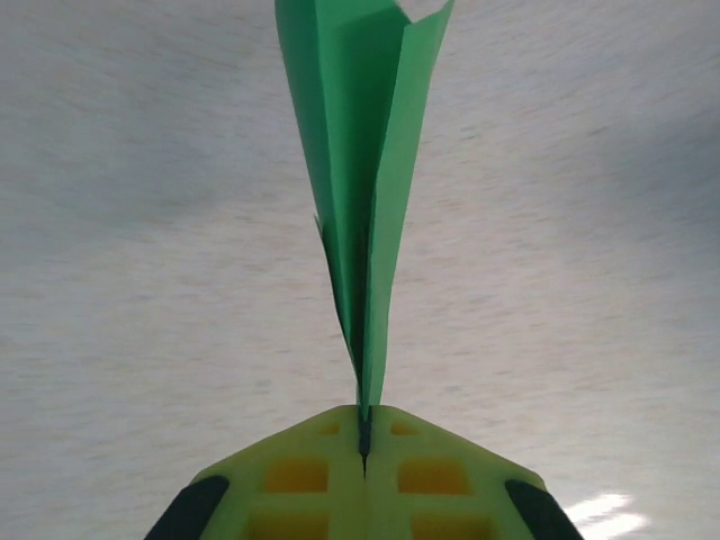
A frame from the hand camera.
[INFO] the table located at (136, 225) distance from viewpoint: 333 mm
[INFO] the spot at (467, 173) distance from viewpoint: 351 mm
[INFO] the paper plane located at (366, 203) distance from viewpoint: 104 mm
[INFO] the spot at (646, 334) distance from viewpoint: 330 mm
